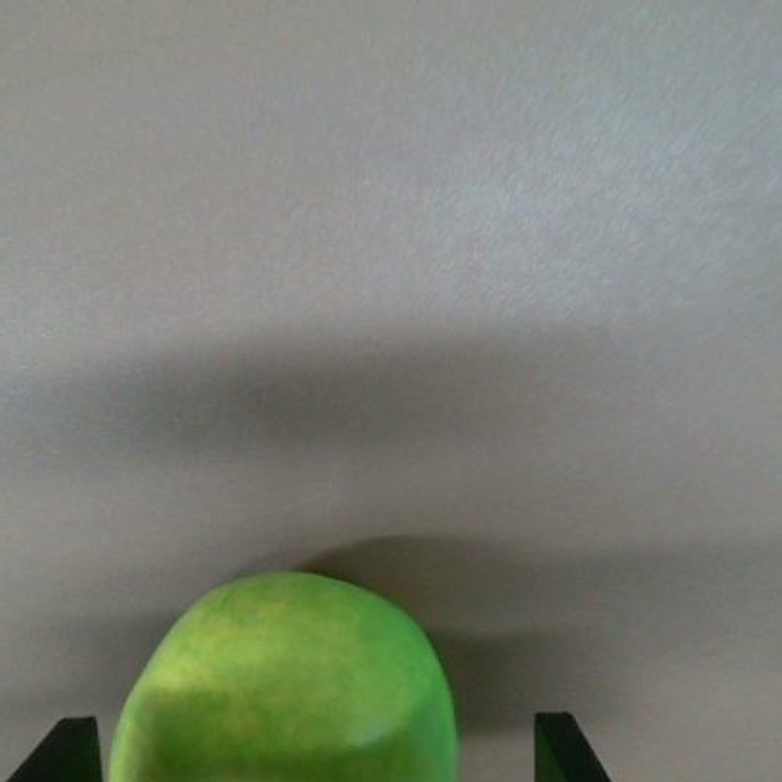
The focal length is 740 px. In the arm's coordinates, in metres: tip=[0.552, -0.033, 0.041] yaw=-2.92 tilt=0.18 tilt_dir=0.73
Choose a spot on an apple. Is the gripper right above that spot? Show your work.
Apple: pixel (283, 758)
Where the gripper would land: (318, 729)
Error right in the picture: about -0.005 m
Error up in the picture: about 0.002 m
Picture right, in the arm's axes = (cos(yaw), sin(yaw)) = (cos(-2.92), sin(-2.92)) = (-0.976, -0.220)
Picture up, in the arm's axes = (-sin(yaw), cos(yaw)) = (0.220, -0.976)
Move = error right * picture right + error up * picture up = -0.005 * (-0.976, -0.220) + 0.002 * (0.220, -0.976) = (0.005, -0.001) m
Target = tip + move = (0.552, -0.033) + (0.005, -0.001) = (0.557, -0.034) m
Length of the move = sqrt(0.005^2 + (-0.001)^2) = 0.005 m
Lined up (within 0.02 m)? 0.005 < 0.02, so yes
